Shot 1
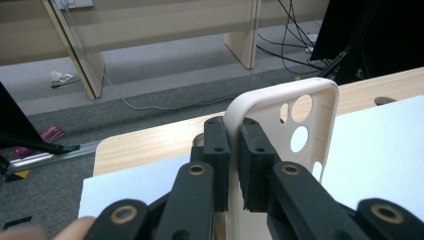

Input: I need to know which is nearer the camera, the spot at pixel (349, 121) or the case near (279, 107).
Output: case near (279, 107)
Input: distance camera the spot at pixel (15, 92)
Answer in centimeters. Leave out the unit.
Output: 168.3
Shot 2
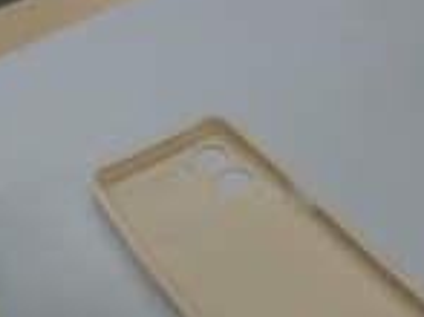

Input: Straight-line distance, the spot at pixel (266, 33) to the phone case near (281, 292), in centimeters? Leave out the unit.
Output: 20.2
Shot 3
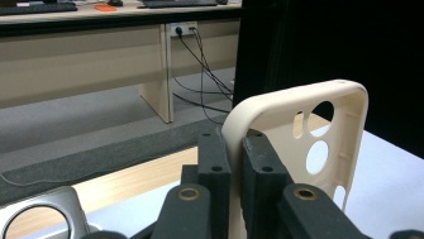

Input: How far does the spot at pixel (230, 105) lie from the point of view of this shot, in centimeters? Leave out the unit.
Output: 217.8
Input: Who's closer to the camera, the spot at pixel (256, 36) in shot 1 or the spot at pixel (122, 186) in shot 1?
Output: spot at pixel (122, 186) in shot 1
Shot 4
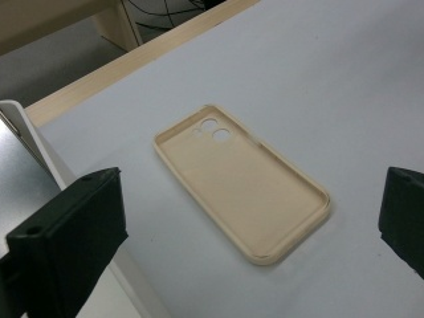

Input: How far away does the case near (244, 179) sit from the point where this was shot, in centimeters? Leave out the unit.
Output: 25.0
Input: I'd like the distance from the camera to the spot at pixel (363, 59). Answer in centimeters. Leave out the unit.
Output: 33.5
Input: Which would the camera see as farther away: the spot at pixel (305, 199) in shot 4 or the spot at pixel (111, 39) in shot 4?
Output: spot at pixel (111, 39) in shot 4
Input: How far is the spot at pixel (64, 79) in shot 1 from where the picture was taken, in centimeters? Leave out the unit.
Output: 179.9
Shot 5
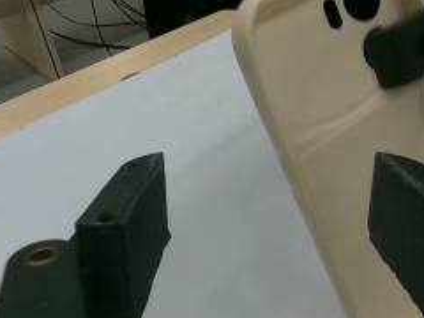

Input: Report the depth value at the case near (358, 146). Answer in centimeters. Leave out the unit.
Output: 15.1
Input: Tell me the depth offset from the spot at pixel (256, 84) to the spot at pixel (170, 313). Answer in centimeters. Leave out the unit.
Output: 11.2
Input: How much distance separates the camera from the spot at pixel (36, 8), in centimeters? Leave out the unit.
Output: 154.5
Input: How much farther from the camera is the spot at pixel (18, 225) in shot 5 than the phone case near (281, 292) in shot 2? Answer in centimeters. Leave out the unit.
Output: 4.8
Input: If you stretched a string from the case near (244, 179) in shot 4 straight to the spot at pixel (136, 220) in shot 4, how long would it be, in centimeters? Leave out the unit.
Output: 9.7
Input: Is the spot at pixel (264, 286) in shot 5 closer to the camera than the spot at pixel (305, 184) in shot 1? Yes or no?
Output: No.
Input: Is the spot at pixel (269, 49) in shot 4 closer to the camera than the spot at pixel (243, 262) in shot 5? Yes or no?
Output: No.
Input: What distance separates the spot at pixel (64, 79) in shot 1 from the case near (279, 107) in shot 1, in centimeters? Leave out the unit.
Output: 209.5
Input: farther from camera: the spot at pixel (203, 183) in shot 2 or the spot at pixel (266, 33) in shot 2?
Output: spot at pixel (266, 33) in shot 2
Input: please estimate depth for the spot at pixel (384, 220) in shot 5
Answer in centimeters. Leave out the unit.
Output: 9.3
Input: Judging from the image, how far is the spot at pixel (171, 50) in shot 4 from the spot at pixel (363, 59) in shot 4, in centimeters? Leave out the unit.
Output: 25.8
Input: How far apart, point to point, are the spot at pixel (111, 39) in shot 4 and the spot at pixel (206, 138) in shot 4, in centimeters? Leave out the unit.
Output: 193.3
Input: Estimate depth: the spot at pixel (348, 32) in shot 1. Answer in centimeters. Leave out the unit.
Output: 130.4
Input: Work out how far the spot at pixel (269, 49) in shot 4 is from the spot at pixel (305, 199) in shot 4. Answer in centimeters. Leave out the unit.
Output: 23.7
